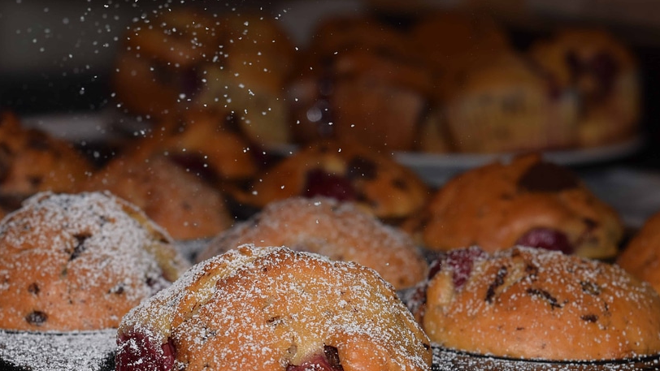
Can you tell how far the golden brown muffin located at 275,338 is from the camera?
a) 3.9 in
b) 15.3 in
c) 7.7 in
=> b
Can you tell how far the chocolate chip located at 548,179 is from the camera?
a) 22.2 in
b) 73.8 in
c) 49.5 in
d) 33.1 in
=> a
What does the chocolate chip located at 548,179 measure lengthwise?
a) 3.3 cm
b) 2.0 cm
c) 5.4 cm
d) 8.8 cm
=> b
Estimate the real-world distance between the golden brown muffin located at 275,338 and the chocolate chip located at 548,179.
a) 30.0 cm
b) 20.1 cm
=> b
